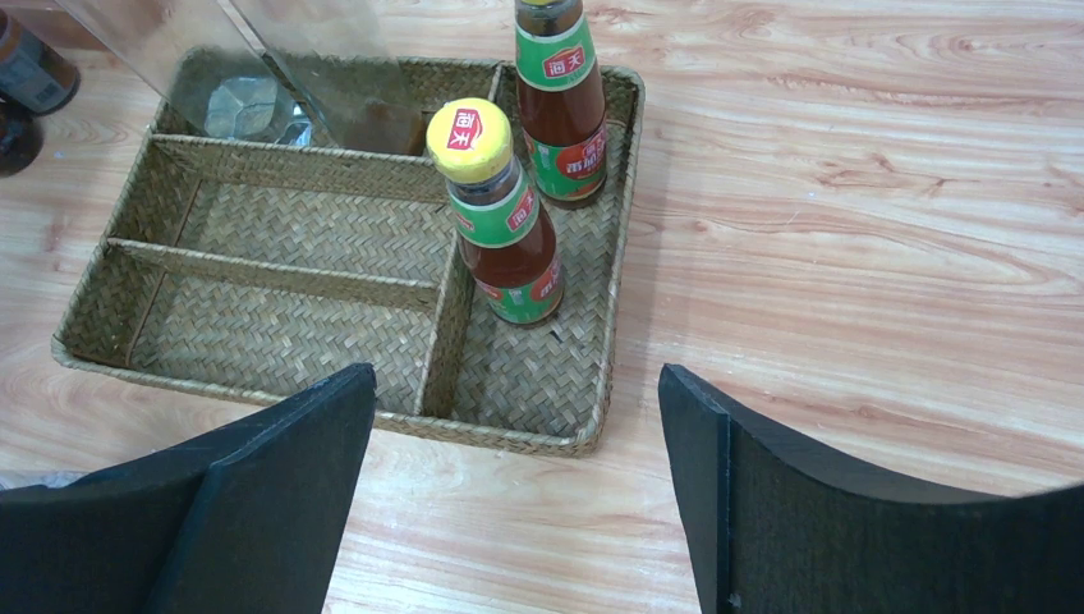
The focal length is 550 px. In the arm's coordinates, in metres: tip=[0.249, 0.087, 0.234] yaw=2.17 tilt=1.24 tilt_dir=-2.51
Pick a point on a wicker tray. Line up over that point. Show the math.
Wicker tray: at (284, 335)
Going straight down, the gripper lands at: (557, 446)
Gap right in the picture ~ -0.203 m
Gap up in the picture ~ 0.088 m
Picture right, in the arm's axes = (cos(yaw), sin(yaw)) = (cos(2.17), sin(2.17)) = (-0.564, 0.826)
Picture up, in the arm's axes = (-sin(yaw), cos(yaw)) = (-0.826, -0.564)
Move = gap right * picture right + gap up * picture up = -0.203 * (-0.564, 0.826) + 0.088 * (-0.826, -0.564) = (0.042, -0.217) m
Goal = tip + move = (0.249, 0.087) + (0.042, -0.217) = (0.291, -0.130) m
Length of the move = sqrt(0.042**2 + (-0.217)**2) = 0.221 m
Already lined up (within 0.02 m)? 0.221 >= 0.02, so no
